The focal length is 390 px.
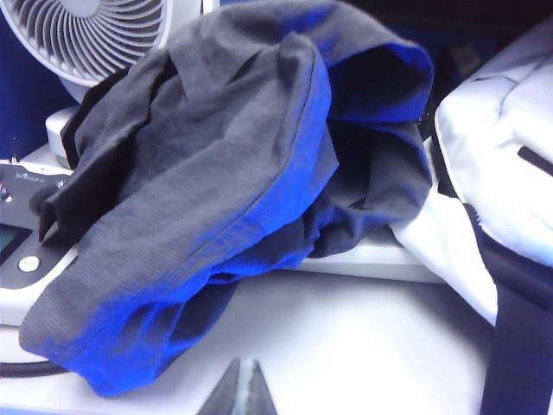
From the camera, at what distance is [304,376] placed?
26.0 centimetres

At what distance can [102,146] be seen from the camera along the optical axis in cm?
29.2

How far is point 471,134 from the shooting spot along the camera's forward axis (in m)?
0.306

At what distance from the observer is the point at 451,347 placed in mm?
287

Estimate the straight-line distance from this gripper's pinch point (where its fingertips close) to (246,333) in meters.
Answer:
0.200

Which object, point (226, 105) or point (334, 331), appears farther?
point (334, 331)

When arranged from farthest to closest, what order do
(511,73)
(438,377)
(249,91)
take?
(511,73) > (438,377) > (249,91)

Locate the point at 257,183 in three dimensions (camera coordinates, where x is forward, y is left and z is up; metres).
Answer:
(0.182, 0.012, 0.012)

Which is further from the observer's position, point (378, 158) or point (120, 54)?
point (120, 54)

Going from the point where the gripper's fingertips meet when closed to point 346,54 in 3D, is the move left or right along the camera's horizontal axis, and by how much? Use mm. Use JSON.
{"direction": "right", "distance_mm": 49}

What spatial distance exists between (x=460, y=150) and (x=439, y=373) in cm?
16.4

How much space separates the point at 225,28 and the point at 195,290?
0.608ft

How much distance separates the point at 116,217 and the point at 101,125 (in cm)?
18.0

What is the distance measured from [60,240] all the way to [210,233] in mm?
190

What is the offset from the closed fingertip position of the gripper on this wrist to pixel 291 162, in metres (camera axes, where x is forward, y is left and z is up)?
(0.089, -0.013, 0.059)

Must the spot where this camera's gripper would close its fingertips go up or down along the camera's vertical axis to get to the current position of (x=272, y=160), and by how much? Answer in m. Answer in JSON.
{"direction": "up", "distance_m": 0.061}

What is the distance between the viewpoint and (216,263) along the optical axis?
18.1 cm

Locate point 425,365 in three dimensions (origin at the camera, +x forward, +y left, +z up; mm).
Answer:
(272, -98, -108)

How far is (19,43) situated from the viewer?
1.517 ft

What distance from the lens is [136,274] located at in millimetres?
178

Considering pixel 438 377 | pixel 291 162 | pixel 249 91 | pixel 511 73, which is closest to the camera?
pixel 291 162

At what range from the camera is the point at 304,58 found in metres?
0.194

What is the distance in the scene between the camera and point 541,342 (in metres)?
0.237

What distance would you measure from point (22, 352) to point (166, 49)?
0.773 ft

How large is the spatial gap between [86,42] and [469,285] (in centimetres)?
44.6

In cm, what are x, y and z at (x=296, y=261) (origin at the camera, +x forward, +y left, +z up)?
(24.6, -0.8, -3.3)
